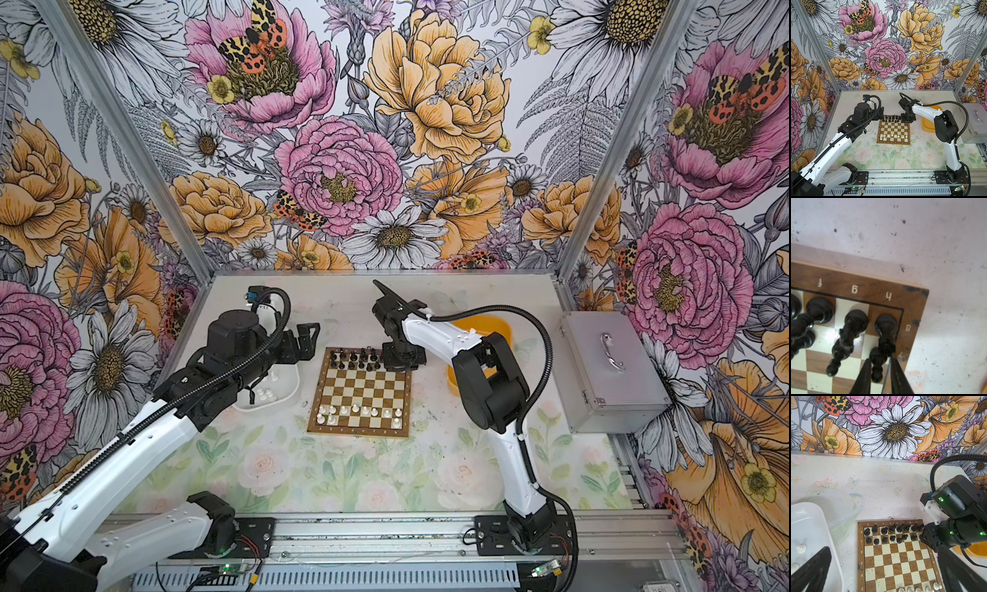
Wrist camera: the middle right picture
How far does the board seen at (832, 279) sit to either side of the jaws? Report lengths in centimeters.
3 cm left.
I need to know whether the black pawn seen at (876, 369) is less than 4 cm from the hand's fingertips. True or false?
True.
